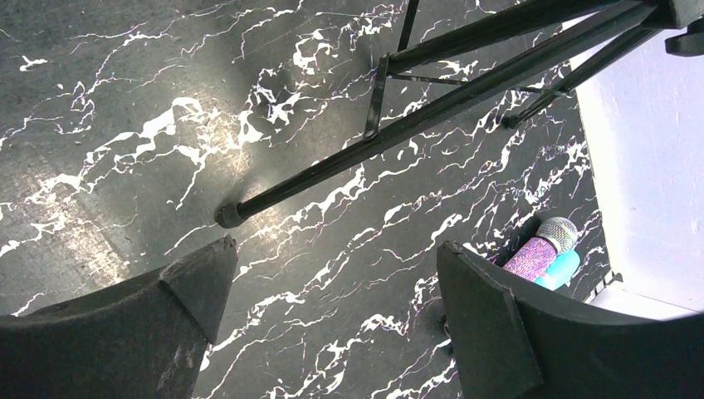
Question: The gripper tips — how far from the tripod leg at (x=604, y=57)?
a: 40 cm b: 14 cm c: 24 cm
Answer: c

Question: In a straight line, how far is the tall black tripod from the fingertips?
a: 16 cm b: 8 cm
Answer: a

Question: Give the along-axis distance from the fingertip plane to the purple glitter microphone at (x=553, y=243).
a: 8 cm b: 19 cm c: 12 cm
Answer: b

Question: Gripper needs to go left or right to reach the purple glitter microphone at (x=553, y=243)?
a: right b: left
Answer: a

